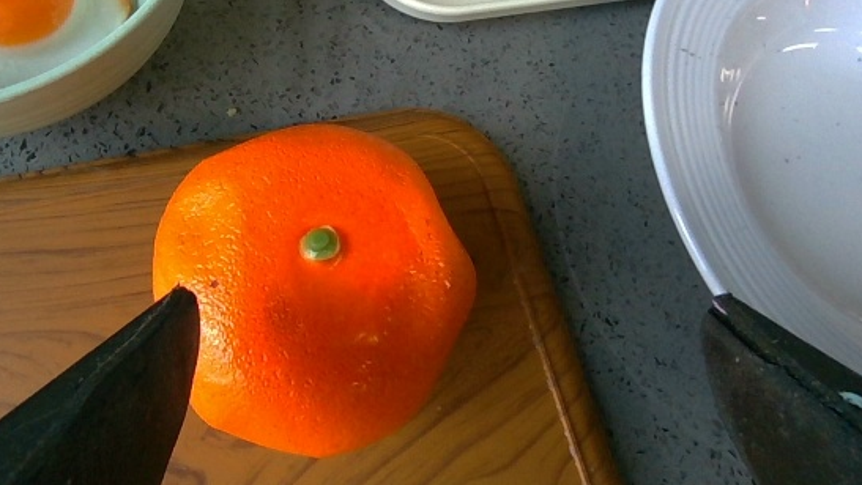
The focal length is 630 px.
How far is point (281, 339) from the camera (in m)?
0.12
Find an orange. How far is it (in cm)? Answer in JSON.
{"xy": [314, 244], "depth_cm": 12.0}
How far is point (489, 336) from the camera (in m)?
0.18
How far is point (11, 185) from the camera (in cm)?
17.3
